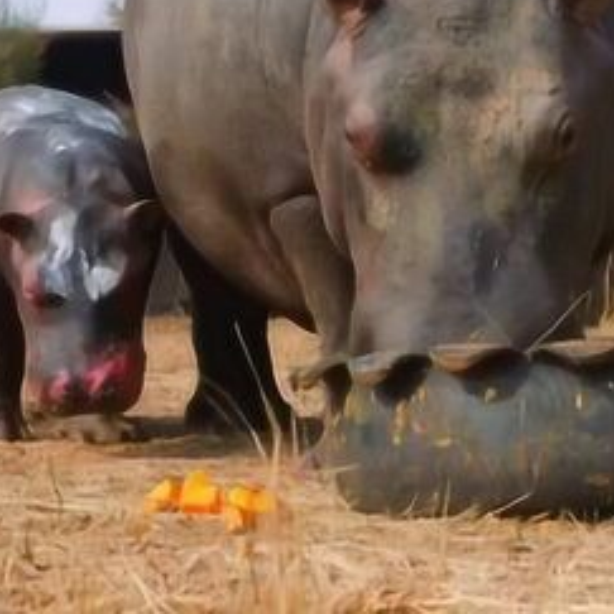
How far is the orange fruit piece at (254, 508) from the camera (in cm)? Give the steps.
Edge pixels: (221, 507), (279, 507)
True span ≈ 9.0 cm
Span in the image = 279 − 221 = 58 px
Focal length ≈ 2510 px
Distance from the camera = focal length × true span / span in the image = 2510 × 9.0 / 58 = 389.5 cm
